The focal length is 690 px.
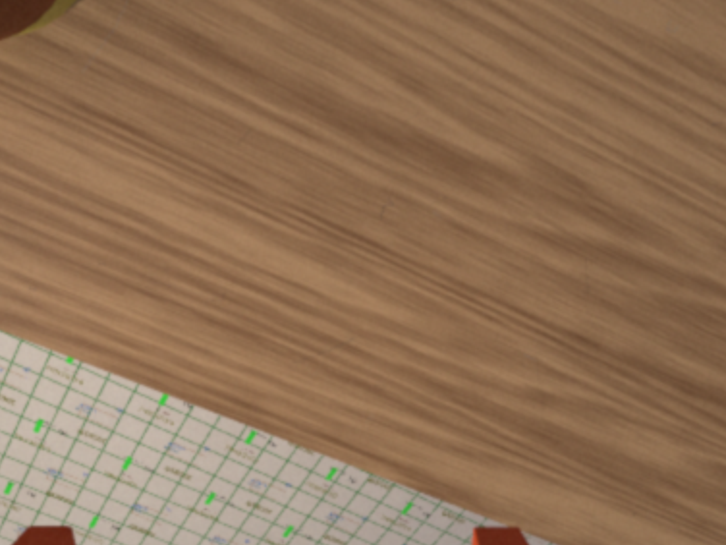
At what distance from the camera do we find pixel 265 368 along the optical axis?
205 millimetres

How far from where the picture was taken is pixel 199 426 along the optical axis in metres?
1.113

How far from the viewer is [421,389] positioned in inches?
8.25

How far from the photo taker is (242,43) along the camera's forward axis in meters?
0.167

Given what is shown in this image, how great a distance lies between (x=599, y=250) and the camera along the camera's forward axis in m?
0.192

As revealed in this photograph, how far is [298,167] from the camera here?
18.0cm

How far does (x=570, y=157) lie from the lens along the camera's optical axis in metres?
0.181

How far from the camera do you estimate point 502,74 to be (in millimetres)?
172

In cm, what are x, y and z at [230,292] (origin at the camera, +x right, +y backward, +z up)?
(-3.7, -19.4, -0.6)

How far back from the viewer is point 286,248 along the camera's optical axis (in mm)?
189
